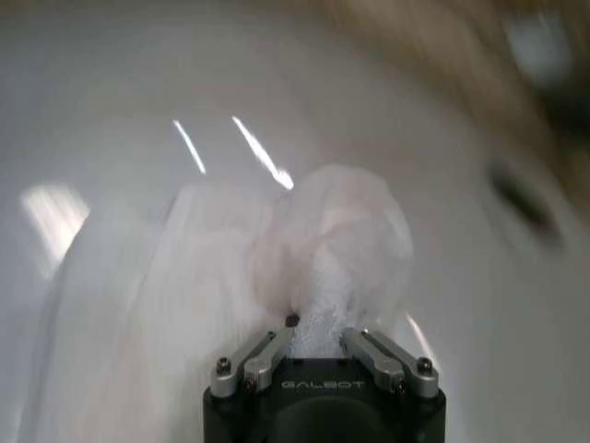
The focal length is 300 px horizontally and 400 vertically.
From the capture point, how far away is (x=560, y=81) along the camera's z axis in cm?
26.8

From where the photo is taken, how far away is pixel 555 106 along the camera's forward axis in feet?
0.899

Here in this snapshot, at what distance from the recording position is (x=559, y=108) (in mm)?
273

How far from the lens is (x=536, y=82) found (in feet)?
0.912

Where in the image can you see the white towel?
[332,249]
